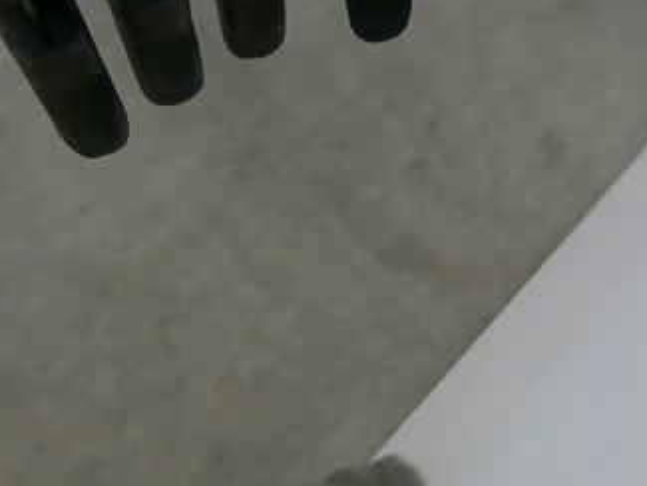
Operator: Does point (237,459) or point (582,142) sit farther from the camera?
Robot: Point (582,142)
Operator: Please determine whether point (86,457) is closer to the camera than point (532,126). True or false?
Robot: True
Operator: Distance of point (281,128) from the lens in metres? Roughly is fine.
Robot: Around 0.69 meters
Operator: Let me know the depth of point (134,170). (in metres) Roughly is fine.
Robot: Around 0.66 meters
